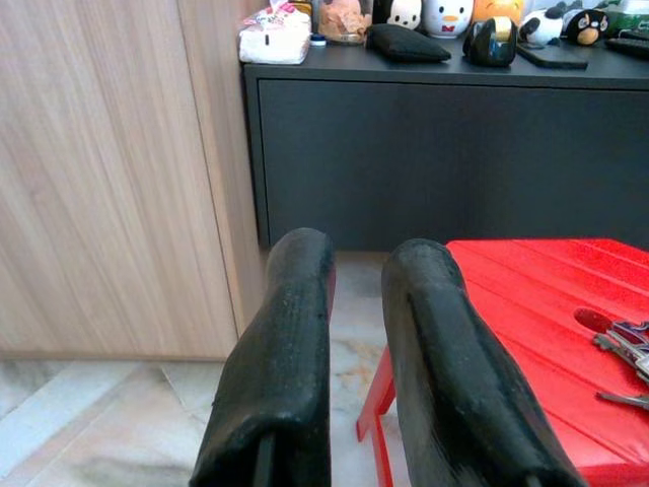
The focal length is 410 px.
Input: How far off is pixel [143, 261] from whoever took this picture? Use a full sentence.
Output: Pixel [143, 261] is at a depth of 60.5 centimetres.
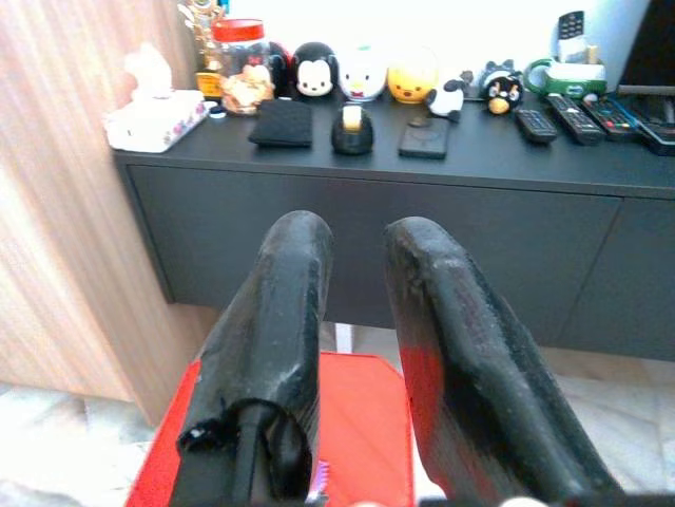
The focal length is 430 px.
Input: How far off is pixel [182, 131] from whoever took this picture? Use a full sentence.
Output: Pixel [182, 131] is at a depth of 73.4 centimetres.
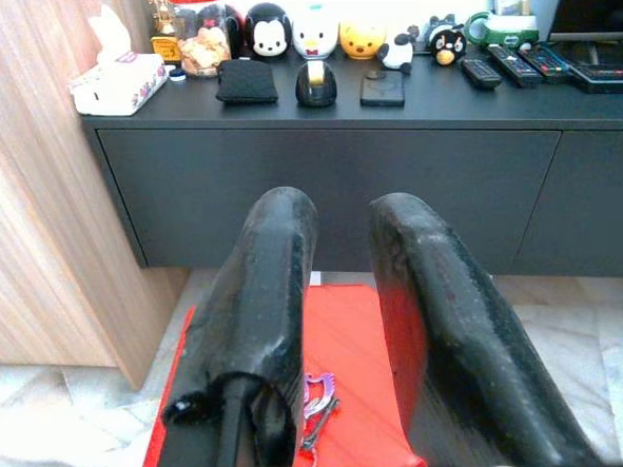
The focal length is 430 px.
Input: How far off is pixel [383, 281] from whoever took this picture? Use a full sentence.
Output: Pixel [383, 281] is at a depth of 8.5 centimetres.
